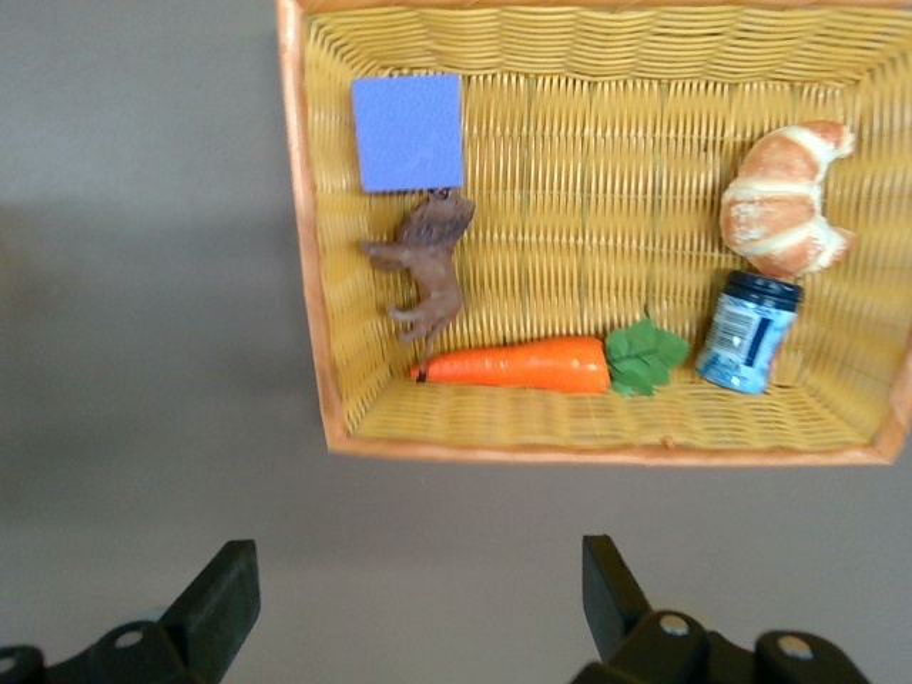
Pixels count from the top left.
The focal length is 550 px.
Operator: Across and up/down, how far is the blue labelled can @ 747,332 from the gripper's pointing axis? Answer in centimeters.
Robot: right by 20.4, then up by 4.4
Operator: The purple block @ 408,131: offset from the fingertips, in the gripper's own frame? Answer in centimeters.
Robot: left by 1.6, then up by 16.1, then forward by 16.5
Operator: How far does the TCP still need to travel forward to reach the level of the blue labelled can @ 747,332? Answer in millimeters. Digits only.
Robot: 205
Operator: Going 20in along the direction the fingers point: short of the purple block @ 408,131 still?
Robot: no
